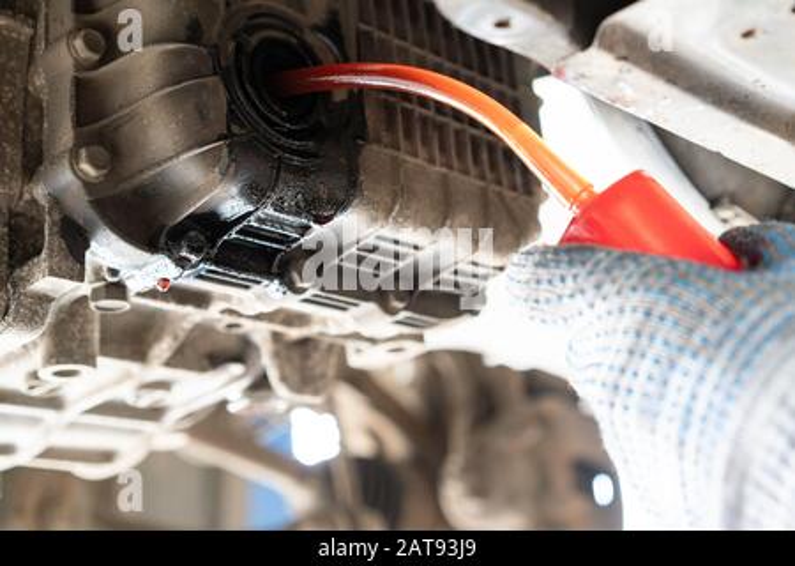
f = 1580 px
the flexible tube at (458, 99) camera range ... 28.2 inches
